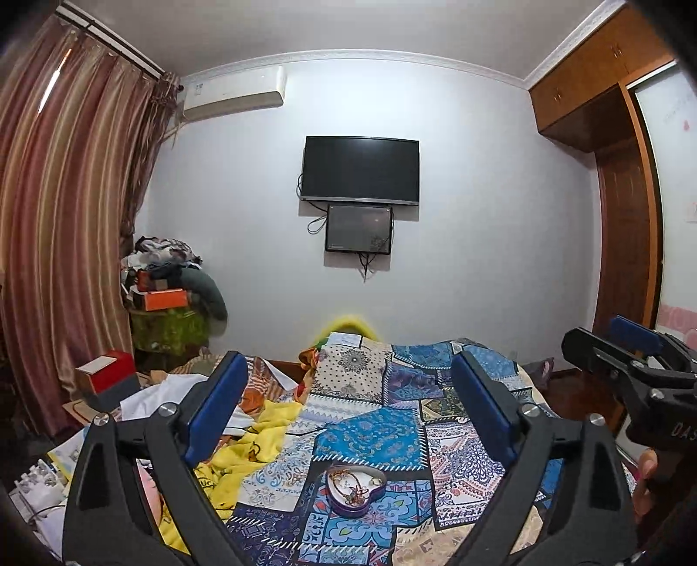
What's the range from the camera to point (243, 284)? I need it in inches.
68.0 in.

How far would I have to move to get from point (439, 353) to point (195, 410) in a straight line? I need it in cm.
107.6 cm.

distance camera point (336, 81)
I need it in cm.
155.6 cm.

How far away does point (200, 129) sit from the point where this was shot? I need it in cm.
163.3 cm.

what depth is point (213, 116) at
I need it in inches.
64.0 in.

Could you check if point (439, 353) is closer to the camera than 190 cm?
Yes.

